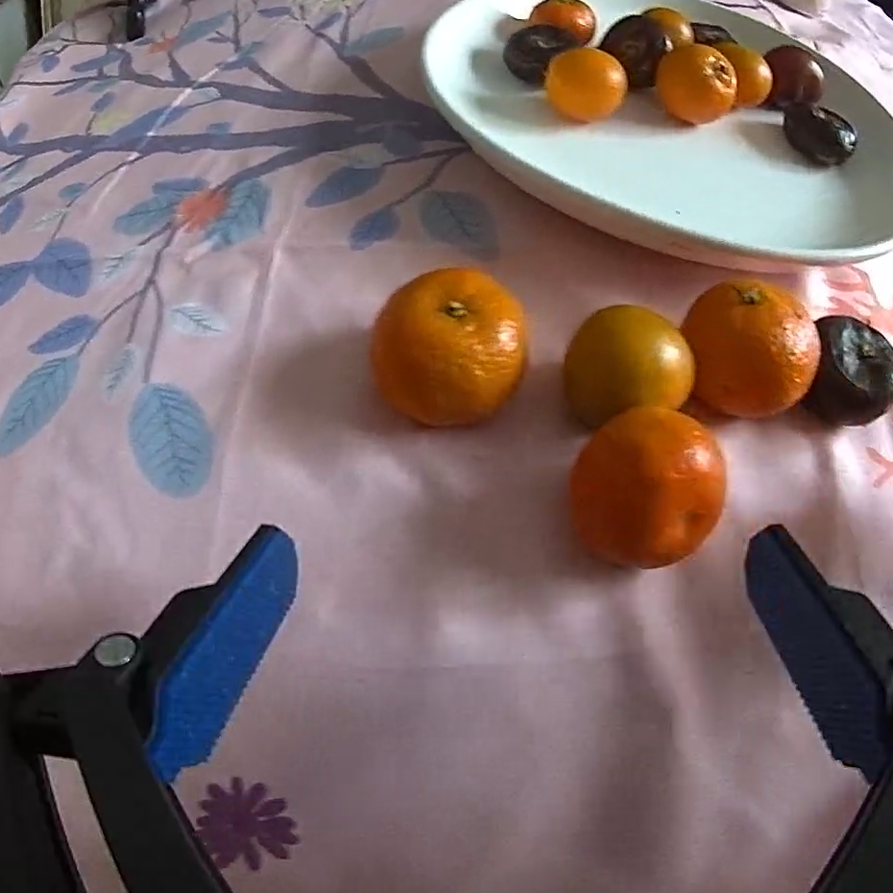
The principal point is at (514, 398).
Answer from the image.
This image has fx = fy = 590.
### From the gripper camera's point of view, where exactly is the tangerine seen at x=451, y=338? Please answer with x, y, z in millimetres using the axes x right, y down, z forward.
(-17, -7, 151)

